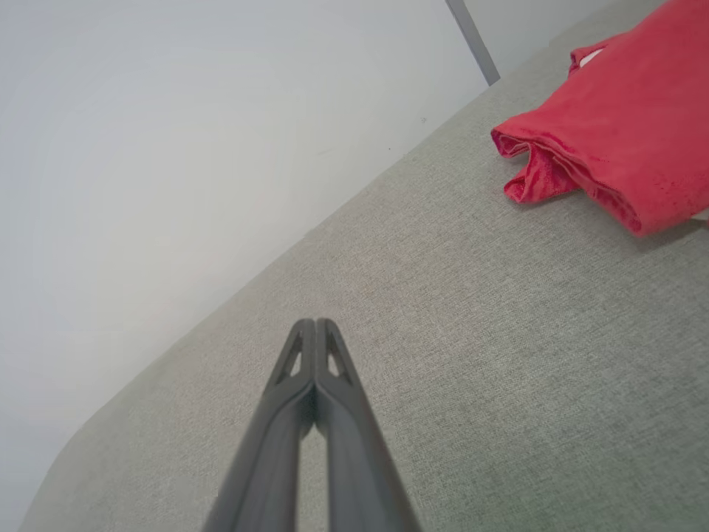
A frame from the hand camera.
From the viewpoint of this photo, the surface at 399,218 is 31 centimetres away.
The camera sees the surface at 147,426 at a depth of 35 centimetres.
distance from the surface at 359,163 to the surface at 147,426 is roughly 43 centimetres
The surface at 664,264 is at a depth of 17 centimetres.
Between the surface at 213,100 and the surface at 359,163, the lens is nearest to the surface at 213,100.
Measured point to point, the surface at 224,377 and the surface at 636,92 are 35 centimetres apart.
The range from the camera to the surface at 224,377 is 32 centimetres.
